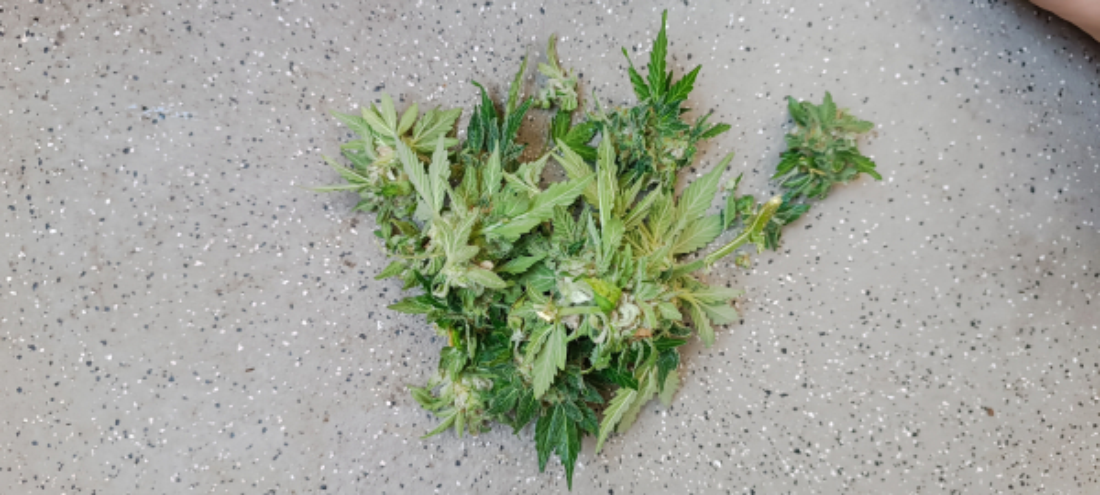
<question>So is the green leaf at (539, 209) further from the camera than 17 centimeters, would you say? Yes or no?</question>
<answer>yes</answer>
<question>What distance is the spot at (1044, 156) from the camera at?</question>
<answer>45.4 centimeters</answer>
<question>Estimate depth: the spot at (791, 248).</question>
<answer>47.4 centimeters</answer>
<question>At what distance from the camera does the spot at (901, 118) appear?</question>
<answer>45.3 centimeters</answer>
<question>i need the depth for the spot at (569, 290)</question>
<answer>41.7 centimeters</answer>
